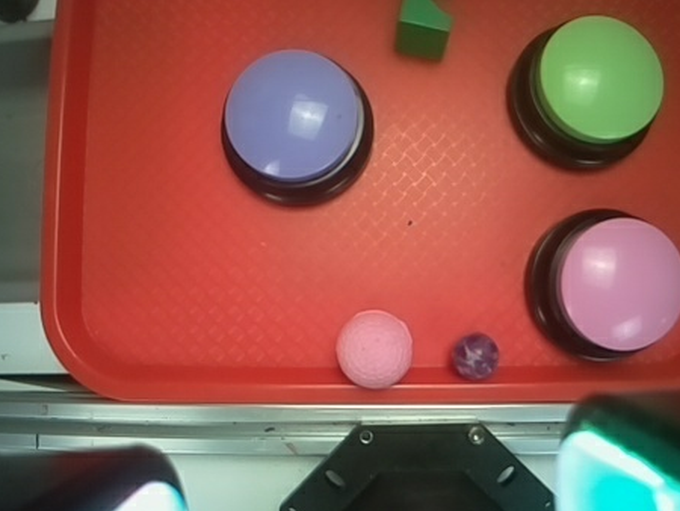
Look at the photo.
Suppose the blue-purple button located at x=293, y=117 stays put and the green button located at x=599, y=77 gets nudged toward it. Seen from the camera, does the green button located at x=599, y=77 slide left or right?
left

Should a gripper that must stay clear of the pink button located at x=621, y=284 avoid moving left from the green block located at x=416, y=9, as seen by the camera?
no

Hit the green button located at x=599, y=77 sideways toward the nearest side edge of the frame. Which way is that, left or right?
right

